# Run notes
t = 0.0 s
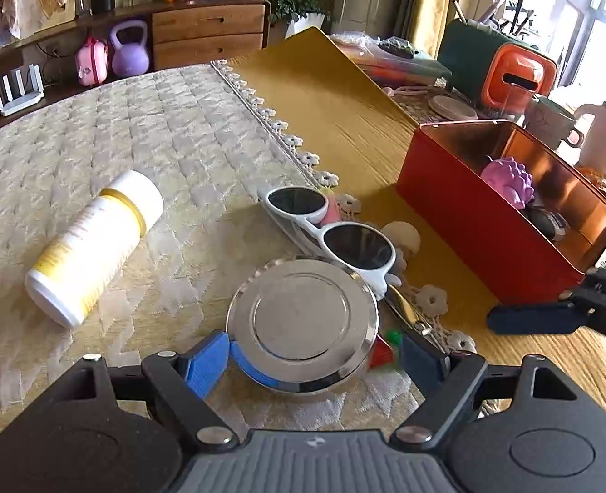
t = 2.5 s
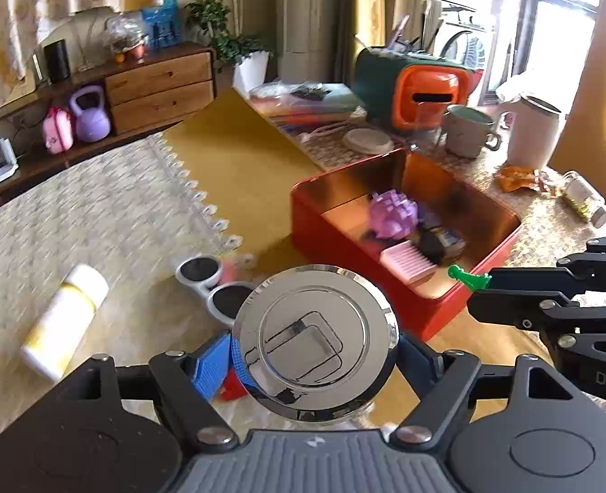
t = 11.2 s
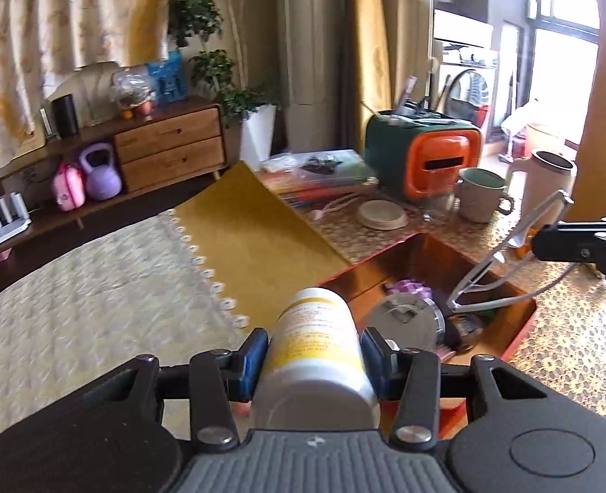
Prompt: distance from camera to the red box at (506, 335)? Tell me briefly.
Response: The depth is 33.2 centimetres.

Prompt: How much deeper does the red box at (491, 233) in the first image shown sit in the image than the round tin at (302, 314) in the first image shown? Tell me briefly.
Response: Approximately 5.4 centimetres.

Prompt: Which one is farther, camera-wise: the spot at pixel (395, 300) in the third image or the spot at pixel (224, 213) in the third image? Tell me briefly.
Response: Looks like the spot at pixel (224, 213) in the third image.

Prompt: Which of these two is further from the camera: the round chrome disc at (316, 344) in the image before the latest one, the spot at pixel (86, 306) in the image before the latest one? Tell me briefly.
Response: The spot at pixel (86, 306) in the image before the latest one, I'd say.

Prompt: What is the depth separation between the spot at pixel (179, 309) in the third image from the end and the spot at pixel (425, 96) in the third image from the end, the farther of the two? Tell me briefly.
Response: My estimate is 30.2 centimetres.

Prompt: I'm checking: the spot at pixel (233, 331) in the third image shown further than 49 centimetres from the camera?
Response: No.

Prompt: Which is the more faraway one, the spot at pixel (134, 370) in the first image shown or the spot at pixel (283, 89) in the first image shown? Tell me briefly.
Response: Probably the spot at pixel (283, 89) in the first image shown.

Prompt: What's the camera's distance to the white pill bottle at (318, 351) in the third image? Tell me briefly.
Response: The camera is 10.3 centimetres from the white pill bottle at (318, 351) in the third image.

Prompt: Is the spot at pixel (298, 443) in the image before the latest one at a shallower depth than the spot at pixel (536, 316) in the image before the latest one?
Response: Yes.

